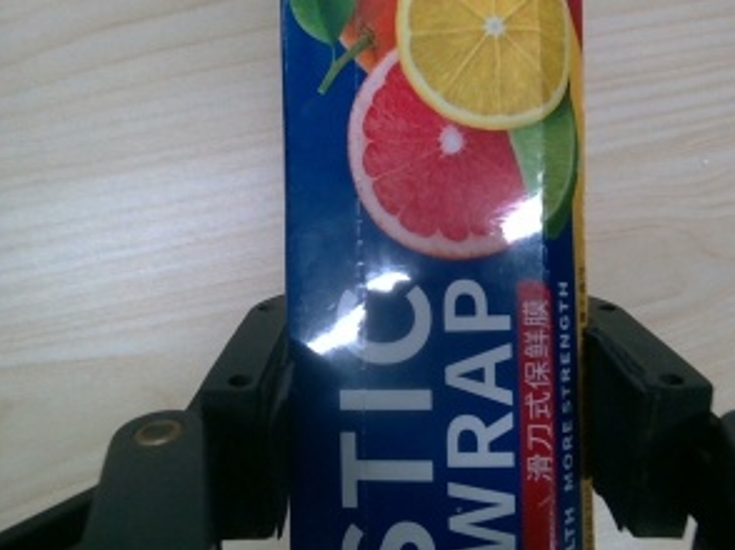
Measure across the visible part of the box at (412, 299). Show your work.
Real size ~ 4.5 cm
Edge pixels: (289, 301), (584, 297)
Size in the image = sqrt((584 - 289)**2 + (301 - 297)**2) = 295 px
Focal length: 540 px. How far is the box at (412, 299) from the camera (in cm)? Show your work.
Depth = focal length * real size / size in the image = 540 * 4.5 / 295 = 8.2 cm
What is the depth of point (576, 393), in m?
0.082
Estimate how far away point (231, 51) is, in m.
0.184
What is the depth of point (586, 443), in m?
0.084
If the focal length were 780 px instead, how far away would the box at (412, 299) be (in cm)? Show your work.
Depth = focal length * real size / size in the image = 780 * 4.5 / 295 = 11.9 cm
